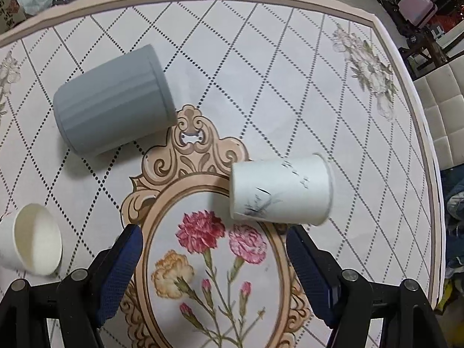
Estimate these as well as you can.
Operator: Moving the white cup at pixel column 277, row 190 horizontally to reach the grey cup at pixel column 120, row 102: right or left?
Robot: left
Operator: Considering only width, is the white cup at pixel column 277, row 190 too wide to pass between fingers opened to 0.1 meters? True or false?
Robot: False
Operator: With the white cup at pixel column 277, row 190 as the fixed target, is the grey cup at pixel column 120, row 102 moved down or up in the image?
Robot: down
